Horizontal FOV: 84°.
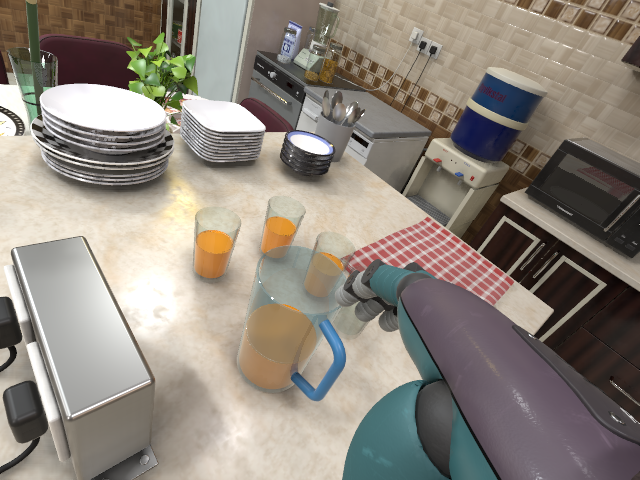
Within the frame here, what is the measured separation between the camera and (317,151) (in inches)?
39.79

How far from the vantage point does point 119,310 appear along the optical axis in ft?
1.198

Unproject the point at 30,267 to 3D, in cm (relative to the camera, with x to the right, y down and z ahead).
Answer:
(-30.2, 2.9, 37.0)

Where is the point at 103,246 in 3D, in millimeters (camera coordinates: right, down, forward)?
(-367, 11, 602)

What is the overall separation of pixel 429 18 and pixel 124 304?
250.9 cm

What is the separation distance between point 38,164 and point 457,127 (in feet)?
6.198

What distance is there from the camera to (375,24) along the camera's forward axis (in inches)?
100.55

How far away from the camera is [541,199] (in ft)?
5.366

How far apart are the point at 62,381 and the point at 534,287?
5.807 feet

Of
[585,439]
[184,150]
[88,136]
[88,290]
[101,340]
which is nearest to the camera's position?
[585,439]

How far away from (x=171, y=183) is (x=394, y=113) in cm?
189.2

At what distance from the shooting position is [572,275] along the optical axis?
1.494 meters

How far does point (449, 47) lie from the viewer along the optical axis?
2217 mm

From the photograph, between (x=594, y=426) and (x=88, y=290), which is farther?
(x=88, y=290)

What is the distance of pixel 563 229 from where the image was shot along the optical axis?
59.18 inches

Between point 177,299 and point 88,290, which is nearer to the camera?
point 88,290

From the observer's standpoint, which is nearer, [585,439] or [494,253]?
[585,439]

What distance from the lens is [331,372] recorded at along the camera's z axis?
400mm

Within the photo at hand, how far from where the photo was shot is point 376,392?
0.548m

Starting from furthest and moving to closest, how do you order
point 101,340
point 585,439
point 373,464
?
point 101,340 → point 373,464 → point 585,439

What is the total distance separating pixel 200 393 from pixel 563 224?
165.5 centimetres

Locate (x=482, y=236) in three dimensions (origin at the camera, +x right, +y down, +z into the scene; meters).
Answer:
(0.793, -0.017, 1.734)

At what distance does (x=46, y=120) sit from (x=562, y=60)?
222.2cm
